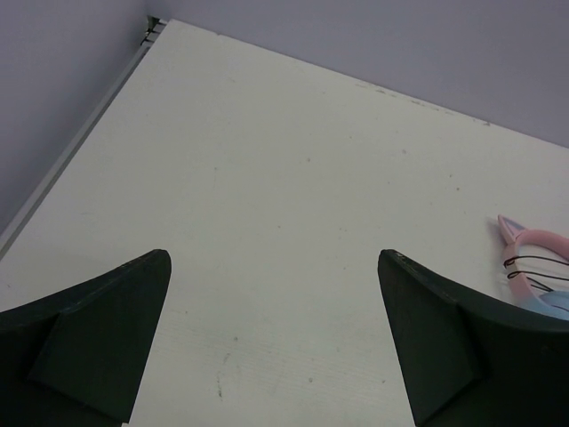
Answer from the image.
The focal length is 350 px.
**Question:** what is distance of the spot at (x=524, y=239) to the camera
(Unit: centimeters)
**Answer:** 53.0

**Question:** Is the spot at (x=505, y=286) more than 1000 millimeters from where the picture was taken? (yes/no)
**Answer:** No

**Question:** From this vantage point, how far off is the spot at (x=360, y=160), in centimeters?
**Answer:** 56.2

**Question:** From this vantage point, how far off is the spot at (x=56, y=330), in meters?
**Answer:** 0.077

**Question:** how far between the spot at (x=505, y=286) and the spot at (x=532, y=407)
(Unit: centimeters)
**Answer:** 51.9

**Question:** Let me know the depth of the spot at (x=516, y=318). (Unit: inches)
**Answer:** 2.8

